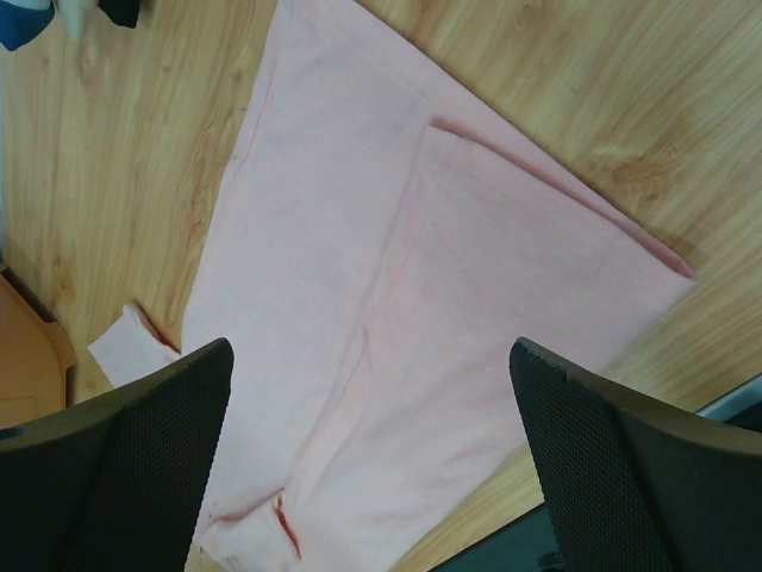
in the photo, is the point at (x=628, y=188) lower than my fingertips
No.
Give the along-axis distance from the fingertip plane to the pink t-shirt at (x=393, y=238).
15cm more.
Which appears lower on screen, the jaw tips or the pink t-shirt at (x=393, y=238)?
The jaw tips are lower in the picture.
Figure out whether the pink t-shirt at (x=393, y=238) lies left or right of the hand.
Looks like right.
